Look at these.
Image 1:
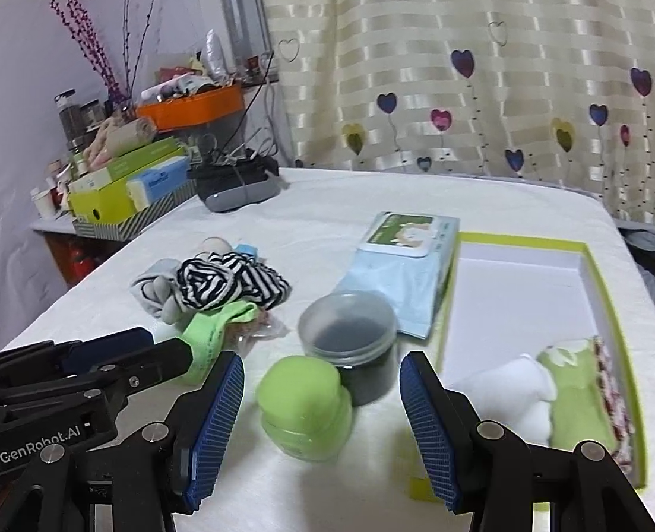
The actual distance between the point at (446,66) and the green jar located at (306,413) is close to 75.0 cm.
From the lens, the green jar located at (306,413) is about 19.3 cm away.
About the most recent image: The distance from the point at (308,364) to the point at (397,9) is 72.8 cm.
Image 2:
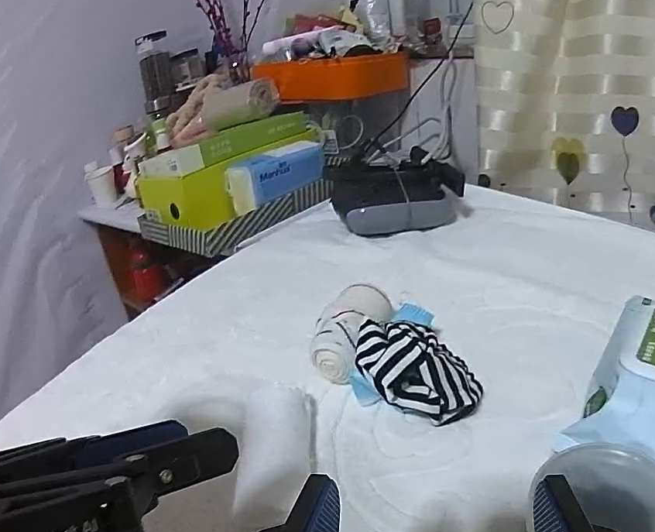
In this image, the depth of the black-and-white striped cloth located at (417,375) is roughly 27.3 cm.
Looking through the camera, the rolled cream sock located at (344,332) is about 31.9 cm away.
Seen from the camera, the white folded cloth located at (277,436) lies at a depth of 26.5 cm.
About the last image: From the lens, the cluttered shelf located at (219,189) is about 67.4 cm away.
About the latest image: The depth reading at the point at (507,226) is 53.0 cm.
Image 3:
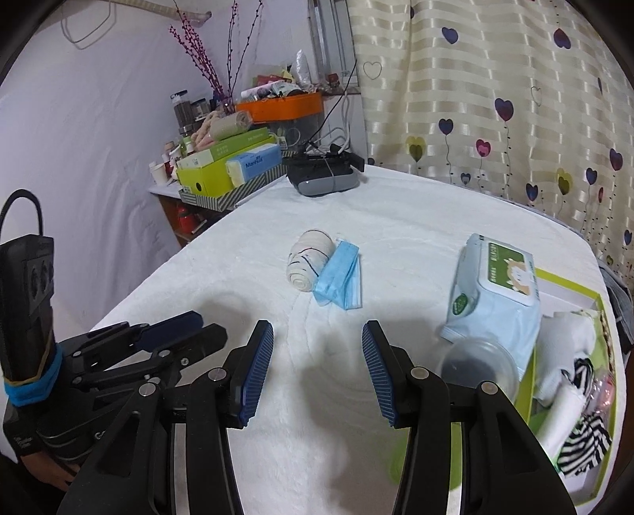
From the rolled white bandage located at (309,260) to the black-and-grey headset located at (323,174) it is 25.0 cm.
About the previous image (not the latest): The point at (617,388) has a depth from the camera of 19.7 cm.
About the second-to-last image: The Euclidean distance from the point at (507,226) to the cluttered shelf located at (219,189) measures 39.6 cm.
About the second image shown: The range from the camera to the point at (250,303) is 46.1 cm.
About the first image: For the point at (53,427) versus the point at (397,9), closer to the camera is the point at (53,427).
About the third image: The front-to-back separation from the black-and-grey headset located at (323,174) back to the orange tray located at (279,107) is 18.1 cm.
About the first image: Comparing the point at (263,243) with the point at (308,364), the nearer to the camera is the point at (308,364).
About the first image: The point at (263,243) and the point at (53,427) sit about 41.6 cm from each other.
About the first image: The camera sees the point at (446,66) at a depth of 67.2 cm.
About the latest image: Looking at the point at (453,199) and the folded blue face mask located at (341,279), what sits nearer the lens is the folded blue face mask located at (341,279).
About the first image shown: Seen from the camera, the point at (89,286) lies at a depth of 47.0 cm.
